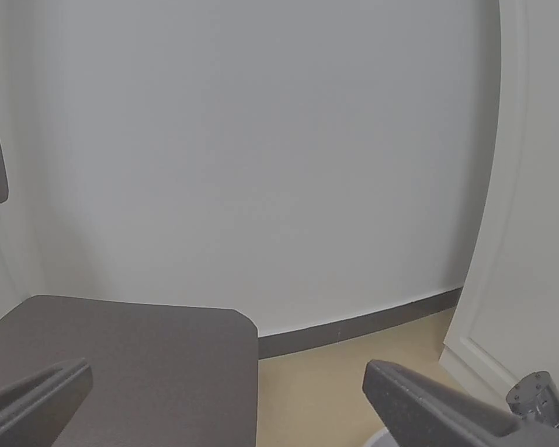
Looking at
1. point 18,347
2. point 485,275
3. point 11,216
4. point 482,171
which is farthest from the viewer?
point 482,171

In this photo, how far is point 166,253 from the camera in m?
0.67

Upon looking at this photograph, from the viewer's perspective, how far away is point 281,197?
0.72m

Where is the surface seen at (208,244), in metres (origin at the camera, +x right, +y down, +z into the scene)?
(-0.168, 0.050, 0.700)

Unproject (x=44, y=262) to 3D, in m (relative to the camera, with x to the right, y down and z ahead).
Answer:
(-0.544, 0.096, 0.571)

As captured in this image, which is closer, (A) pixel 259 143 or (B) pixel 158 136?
(B) pixel 158 136

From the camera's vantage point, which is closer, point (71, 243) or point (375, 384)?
point (375, 384)

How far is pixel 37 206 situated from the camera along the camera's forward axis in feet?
1.73

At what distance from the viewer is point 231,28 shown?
1.819 ft

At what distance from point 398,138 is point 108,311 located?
780 millimetres

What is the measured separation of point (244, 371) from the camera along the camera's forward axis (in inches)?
12.35

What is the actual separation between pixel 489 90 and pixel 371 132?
19.90 inches

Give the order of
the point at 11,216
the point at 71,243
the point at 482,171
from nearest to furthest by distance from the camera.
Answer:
1. the point at 11,216
2. the point at 71,243
3. the point at 482,171

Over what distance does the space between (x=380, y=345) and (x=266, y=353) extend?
381 millimetres

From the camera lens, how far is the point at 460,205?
3.147ft

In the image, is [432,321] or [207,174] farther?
[432,321]

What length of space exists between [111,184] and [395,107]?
0.72m

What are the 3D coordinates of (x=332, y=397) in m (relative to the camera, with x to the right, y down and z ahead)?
(0.157, 0.471, 0.764)

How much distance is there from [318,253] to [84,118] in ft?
2.15

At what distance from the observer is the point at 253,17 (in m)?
0.56

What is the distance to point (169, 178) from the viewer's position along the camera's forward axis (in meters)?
0.62

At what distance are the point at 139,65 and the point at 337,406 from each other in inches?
37.10

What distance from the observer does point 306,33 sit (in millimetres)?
611
